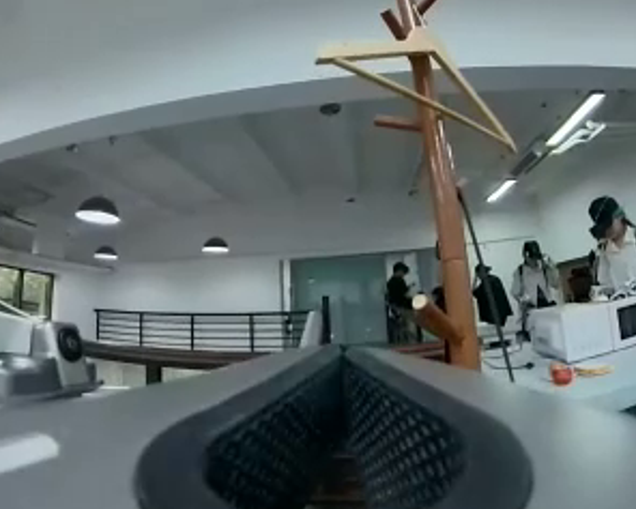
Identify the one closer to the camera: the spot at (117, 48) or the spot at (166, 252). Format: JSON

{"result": "spot at (117, 48)"}

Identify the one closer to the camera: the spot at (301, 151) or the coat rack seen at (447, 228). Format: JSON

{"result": "coat rack seen at (447, 228)"}

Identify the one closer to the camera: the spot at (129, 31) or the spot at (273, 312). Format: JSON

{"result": "spot at (129, 31)"}

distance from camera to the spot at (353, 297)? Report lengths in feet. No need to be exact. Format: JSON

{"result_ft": 23}

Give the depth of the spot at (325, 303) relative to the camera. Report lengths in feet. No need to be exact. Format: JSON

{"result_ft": 23}

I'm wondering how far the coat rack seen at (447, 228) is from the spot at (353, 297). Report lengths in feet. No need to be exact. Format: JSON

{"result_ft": 22}

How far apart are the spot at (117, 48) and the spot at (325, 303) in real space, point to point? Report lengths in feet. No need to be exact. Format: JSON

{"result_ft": 20}

